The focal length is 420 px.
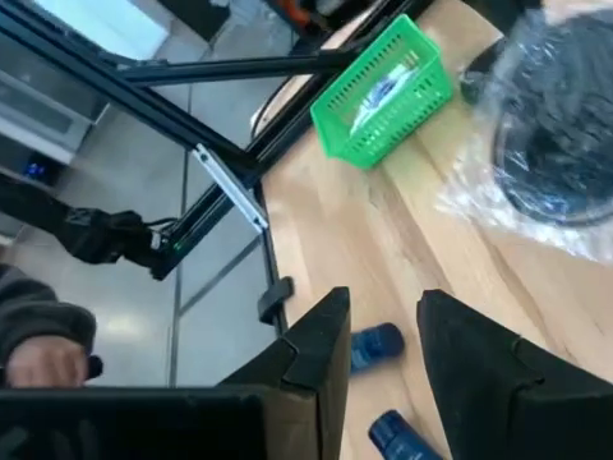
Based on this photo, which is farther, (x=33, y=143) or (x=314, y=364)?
(x=33, y=143)

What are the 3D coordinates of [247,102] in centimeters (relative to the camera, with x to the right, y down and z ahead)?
(-42.4, -92.3, 305.2)

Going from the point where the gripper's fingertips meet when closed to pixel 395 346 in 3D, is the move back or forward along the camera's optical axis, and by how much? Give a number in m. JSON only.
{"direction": "forward", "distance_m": 0.221}

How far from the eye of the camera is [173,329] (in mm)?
2438

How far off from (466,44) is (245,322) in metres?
1.679

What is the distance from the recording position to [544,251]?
28.3 centimetres

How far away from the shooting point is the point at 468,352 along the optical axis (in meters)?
0.071

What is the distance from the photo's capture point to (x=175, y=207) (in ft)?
10.449

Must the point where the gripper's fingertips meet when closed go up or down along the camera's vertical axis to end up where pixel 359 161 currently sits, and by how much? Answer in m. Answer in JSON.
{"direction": "up", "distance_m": 0.095}

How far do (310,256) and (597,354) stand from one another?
0.305 metres

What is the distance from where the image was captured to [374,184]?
45.3 centimetres

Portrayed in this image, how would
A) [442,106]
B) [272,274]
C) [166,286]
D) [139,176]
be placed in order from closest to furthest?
[442,106] < [272,274] < [166,286] < [139,176]

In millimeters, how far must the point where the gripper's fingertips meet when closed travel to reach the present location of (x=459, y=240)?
258

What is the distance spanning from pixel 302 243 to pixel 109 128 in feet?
19.601

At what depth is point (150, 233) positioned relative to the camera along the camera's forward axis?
2.426 feet

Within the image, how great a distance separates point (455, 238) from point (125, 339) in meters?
2.932

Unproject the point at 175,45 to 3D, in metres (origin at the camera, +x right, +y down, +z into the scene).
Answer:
(-1.382, -1.963, 4.521)

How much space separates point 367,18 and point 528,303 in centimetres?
46.8

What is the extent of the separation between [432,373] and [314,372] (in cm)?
4.2

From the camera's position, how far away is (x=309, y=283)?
46.4cm

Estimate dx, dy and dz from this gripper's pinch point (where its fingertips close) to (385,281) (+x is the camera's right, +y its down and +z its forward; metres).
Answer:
(0.054, 0.029, 0.275)

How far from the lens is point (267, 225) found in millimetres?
584

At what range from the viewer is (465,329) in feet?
0.249

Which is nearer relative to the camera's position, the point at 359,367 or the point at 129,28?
the point at 359,367

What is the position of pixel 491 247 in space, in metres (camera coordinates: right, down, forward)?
(0.147, 0.014, 0.316)

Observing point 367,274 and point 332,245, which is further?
point 332,245

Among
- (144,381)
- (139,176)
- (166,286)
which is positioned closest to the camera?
(144,381)
